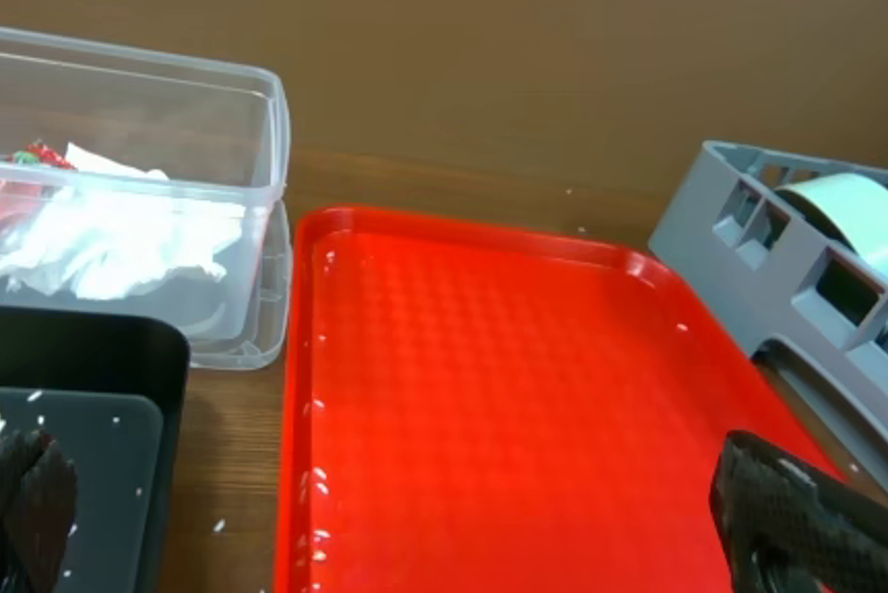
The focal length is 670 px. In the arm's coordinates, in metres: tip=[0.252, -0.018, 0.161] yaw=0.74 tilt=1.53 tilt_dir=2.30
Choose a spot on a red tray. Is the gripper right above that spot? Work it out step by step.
Red tray: at (517, 414)
Spot straight below the gripper: below the image
Gap right in the image ≈ 0.107 m
Gap up in the image ≈ 0.205 m
Image right, in the arm's axes = (cos(yaw), sin(yaw)) = (cos(0.74), sin(0.74)) = (0.738, 0.674)
Image up, in the arm's axes = (-sin(yaw), cos(yaw)) = (-0.674, 0.738)
Move = gap right * image right + gap up * image up = 0.107 * (0.738, 0.674) + 0.205 * (-0.674, 0.738) = (-0.059, 0.223) m
New position = tip + move = (0.252, -0.018) + (-0.059, 0.223) = (0.193, 0.205) m
Length of the move = sqrt((-0.059)^2 + 0.223^2) = 0.231 m
Lined up (within 0.02 m)? 0.231 >= 0.02, so no
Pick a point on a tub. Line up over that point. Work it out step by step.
Tub: at (228, 102)
Spot straight below the gripper: below the image
Gap right in the image ≈ -0.094 m
Gap up in the image ≈ 0.367 m
Image right, in the arm's axes = (cos(yaw), sin(yaw)) = (cos(0.74), sin(0.74)) = (0.738, 0.674)
Image up, in the arm's axes = (-sin(yaw), cos(yaw)) = (-0.674, 0.738)
Move = gap right * image right + gap up * image up = -0.094 * (0.738, 0.674) + 0.367 * (-0.674, 0.738) = (-0.317, 0.207) m
New position = tip + move = (0.252, -0.018) + (-0.317, 0.207) = (-0.065, 0.189) m
Length of the move = sqrt((-0.317)^2 + 0.207^2) = 0.379 m
Lined up before the move (within 0.02 m)? 0.379 >= 0.02, so no
